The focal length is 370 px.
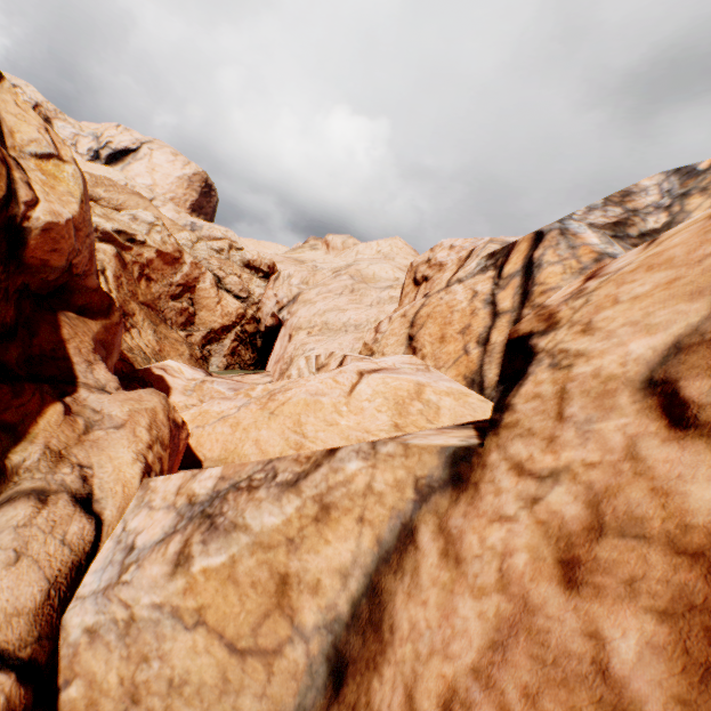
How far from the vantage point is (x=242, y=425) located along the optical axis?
1210cm

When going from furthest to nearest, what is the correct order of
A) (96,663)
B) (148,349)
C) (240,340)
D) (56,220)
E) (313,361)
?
1. (240,340)
2. (148,349)
3. (313,361)
4. (56,220)
5. (96,663)

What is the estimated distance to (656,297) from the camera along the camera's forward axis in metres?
3.89

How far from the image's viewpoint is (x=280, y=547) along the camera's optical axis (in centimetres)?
510

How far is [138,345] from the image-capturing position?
21.3 meters

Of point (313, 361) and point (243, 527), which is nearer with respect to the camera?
point (243, 527)

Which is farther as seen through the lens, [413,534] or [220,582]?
[220,582]

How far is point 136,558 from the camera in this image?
5695 millimetres

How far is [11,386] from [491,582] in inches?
336

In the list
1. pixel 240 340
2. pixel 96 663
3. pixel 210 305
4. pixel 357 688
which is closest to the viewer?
pixel 357 688

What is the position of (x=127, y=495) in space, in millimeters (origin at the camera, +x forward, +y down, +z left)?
(7079, 2724, 4421)

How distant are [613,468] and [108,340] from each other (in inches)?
475

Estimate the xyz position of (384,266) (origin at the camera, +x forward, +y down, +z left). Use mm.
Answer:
(26747, -6497, -2099)

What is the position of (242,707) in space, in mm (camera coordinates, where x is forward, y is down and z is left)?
(4538, 4397, 1411)

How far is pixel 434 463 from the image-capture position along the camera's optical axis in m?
4.77

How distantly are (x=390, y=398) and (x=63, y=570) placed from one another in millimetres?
8443

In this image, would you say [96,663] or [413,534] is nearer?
[413,534]

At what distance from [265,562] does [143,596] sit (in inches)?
74.6

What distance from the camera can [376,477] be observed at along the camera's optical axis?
509 cm

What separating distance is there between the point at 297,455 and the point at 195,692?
3.20 m

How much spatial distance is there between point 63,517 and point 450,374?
10.7m

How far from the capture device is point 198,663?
4.82 meters

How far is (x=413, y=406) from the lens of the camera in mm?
11189
